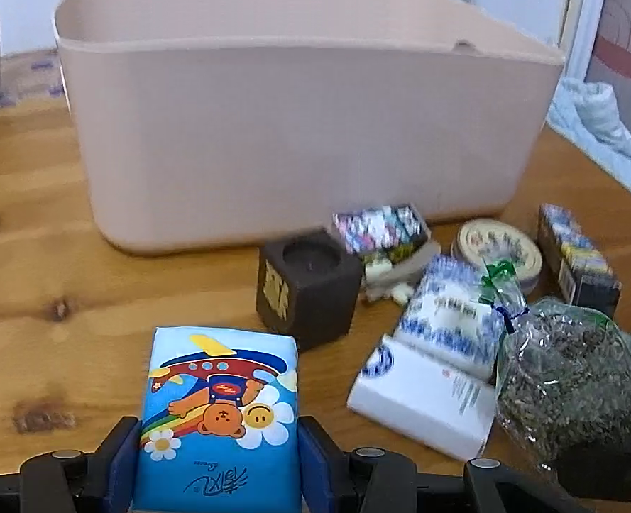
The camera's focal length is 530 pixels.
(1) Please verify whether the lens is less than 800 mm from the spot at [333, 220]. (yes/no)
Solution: Yes.
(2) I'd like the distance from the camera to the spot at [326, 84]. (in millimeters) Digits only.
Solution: 243
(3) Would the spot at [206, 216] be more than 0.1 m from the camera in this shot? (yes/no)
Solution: Yes.
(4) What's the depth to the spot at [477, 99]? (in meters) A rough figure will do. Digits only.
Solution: 0.29
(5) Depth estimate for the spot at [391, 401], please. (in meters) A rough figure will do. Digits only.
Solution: 0.20
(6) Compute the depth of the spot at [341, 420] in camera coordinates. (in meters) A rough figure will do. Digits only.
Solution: 0.21
